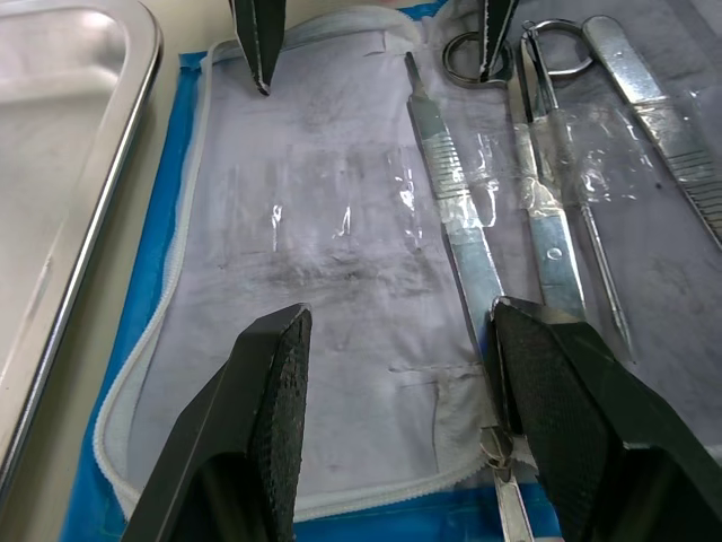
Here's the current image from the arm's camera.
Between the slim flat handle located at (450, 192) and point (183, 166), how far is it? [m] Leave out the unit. 0.088
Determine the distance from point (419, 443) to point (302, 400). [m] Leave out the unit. 0.031
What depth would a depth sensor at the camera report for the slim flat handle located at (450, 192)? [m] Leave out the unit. 0.124
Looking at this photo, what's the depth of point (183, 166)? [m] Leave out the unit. 0.148
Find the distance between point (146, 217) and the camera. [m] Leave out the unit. 0.140
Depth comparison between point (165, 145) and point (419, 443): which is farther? point (165, 145)
